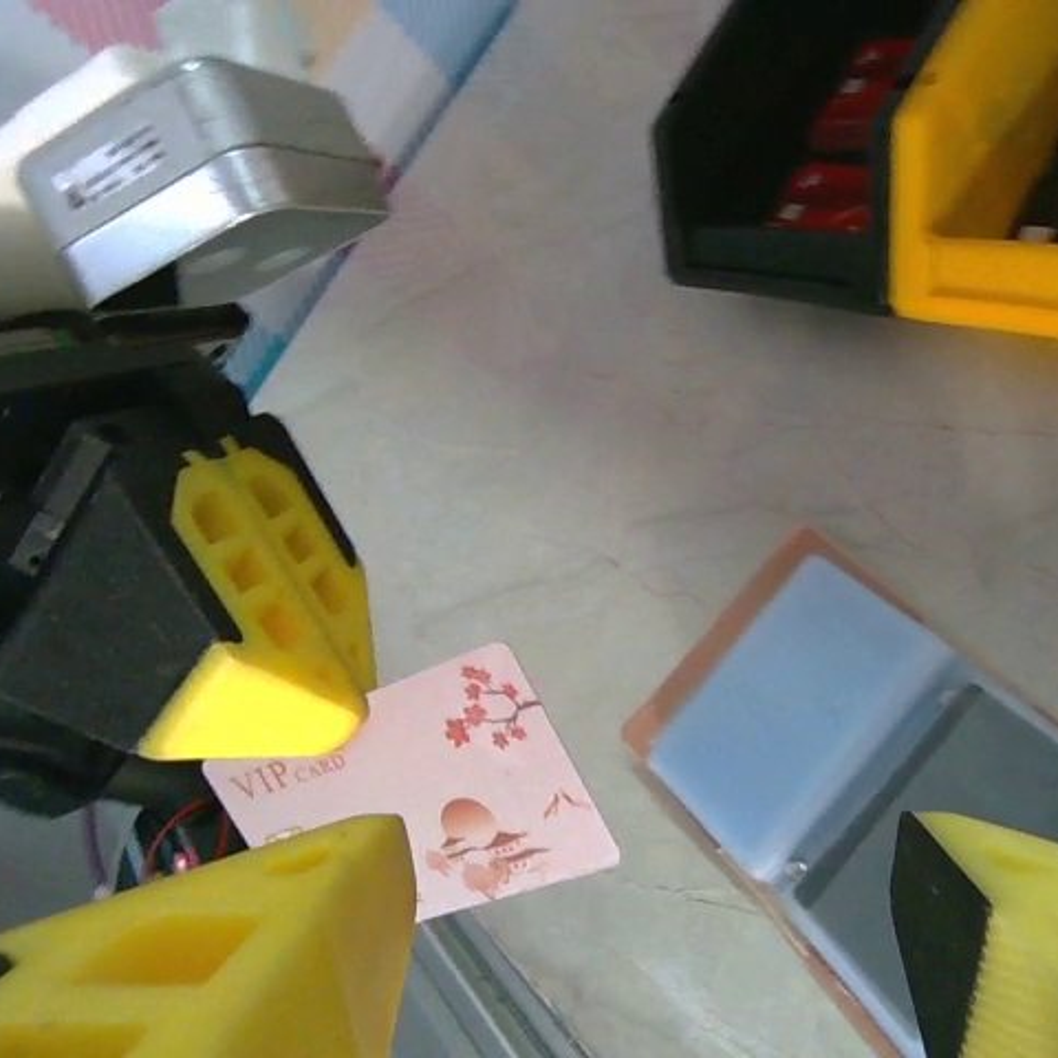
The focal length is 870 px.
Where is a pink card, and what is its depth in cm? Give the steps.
Position in the image: (463, 794)
Edge pixels: (368, 712), (455, 910)
Span in the image = √((455 - 368)² + (910 - 712)²) = 216 px
Real span ≈ 4.8 cm
Distance = focal length × real span / span in the image = 870 × 4.8 / 216 = 19.3 cm
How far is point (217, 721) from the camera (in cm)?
16.4
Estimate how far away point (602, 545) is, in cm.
39.0
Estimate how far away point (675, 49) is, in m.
0.534
